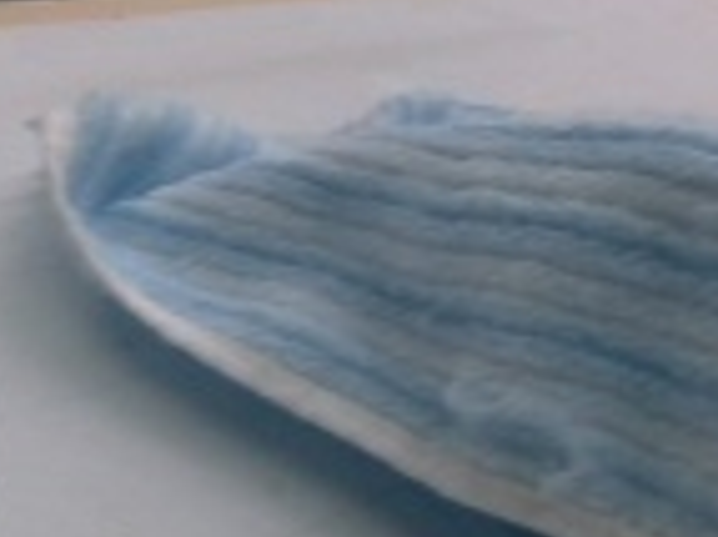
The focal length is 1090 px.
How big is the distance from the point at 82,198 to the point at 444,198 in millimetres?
93

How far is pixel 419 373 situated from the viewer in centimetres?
22.4

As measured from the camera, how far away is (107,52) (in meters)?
0.410

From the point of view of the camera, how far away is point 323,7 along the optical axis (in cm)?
51.1

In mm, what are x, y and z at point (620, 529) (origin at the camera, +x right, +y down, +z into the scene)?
(47, 47, 197)

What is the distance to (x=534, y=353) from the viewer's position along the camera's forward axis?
0.218 metres

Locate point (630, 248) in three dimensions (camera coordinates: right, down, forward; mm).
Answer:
(52, -3, 217)

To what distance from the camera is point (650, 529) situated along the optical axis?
0.196 m

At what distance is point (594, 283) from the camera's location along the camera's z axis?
0.218m

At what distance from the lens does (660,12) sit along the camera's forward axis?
2.039 ft

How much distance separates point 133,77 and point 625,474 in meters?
0.254

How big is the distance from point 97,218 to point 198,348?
5.4cm

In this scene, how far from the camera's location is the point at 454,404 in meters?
0.216

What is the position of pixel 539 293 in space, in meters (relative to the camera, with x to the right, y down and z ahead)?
(0.035, 0.005, 0.221)

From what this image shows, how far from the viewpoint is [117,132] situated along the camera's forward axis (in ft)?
0.929
